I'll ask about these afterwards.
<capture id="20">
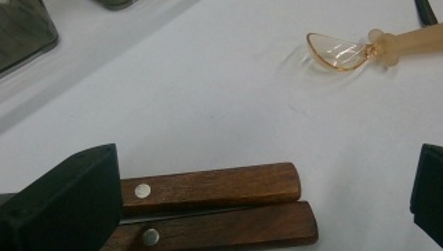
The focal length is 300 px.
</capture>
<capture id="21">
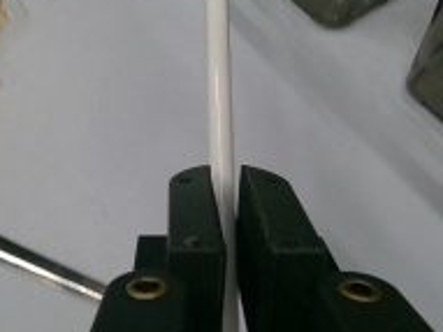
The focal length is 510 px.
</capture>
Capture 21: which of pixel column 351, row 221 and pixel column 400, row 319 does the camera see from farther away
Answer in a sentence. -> The farther one is pixel column 351, row 221.
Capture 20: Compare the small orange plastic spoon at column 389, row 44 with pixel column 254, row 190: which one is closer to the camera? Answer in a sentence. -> Pretty sure it's pixel column 254, row 190.
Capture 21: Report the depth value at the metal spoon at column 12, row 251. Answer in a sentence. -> It's about 181 millimetres away.
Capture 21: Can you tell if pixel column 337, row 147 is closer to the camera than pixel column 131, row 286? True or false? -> False
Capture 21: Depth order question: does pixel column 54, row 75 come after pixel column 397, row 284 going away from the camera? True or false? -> True
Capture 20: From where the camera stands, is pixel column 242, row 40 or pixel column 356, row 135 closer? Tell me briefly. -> Looks like pixel column 356, row 135.
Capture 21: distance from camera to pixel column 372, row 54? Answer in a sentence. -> That's 226 millimetres.
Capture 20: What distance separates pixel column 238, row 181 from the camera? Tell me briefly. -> 117 millimetres.
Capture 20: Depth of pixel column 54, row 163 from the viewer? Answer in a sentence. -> It's about 134 millimetres away.
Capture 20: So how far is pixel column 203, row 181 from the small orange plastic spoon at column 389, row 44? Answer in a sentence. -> I get 137 millimetres.
